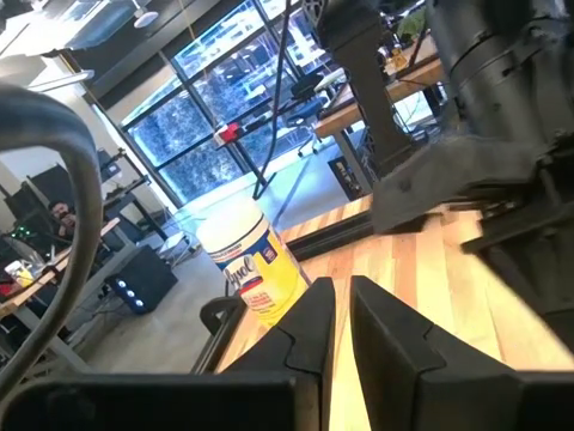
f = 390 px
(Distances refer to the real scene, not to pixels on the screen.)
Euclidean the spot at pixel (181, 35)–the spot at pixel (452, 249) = 5.15 m.
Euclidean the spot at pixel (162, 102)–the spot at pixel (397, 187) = 5.65 m.
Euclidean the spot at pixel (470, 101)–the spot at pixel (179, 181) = 5.75 m.
